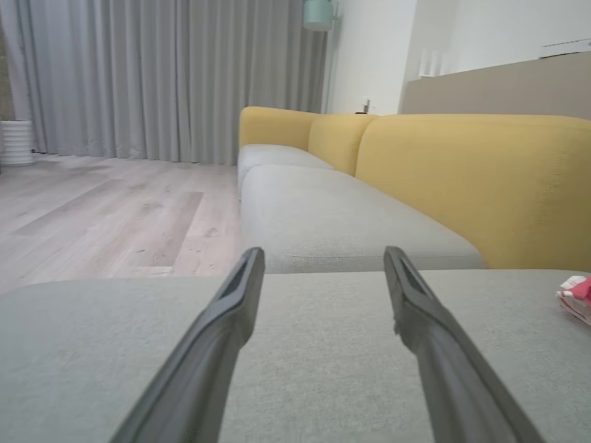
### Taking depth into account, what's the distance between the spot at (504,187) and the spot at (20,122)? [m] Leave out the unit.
3.34

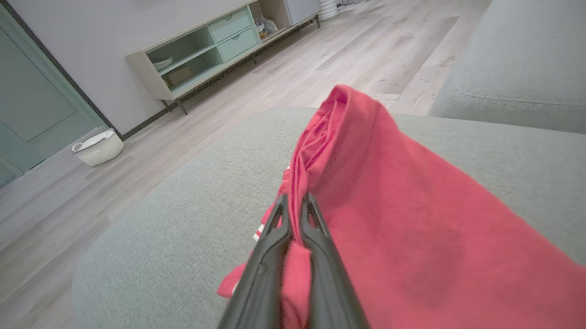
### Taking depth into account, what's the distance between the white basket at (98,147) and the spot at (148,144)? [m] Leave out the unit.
0.37

